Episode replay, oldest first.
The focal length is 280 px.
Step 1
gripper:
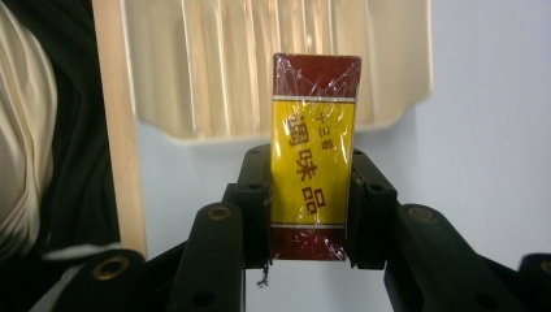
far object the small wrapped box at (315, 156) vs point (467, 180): Point (467, 180)
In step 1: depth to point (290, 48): 29.6 cm
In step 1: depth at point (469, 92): 32.1 cm
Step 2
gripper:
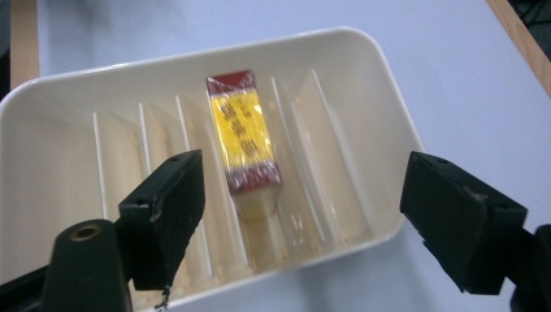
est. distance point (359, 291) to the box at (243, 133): 17.4 cm
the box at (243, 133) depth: 12.6 cm
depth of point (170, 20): 30.0 cm
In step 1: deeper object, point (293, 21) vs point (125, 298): Point (293, 21)
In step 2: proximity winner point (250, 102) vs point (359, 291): Point (250, 102)
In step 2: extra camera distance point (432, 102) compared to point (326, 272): 6.2 cm
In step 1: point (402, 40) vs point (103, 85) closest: Point (402, 40)
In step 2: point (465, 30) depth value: 32.6 cm
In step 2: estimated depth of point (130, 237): 6.6 cm
